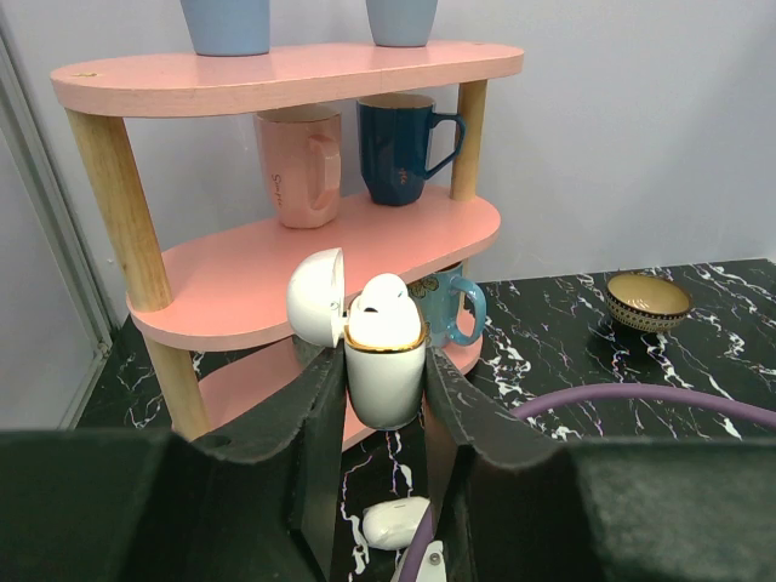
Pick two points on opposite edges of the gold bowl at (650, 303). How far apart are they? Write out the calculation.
Physical span: about 10.4 cm
Edge pixels: (606, 296), (688, 310)
Span in the image = sqrt((688 - 606)^2 + (310 - 296)^2) = 83 px
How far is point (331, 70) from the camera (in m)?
0.308
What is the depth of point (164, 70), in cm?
30.5
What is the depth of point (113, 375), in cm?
58.3
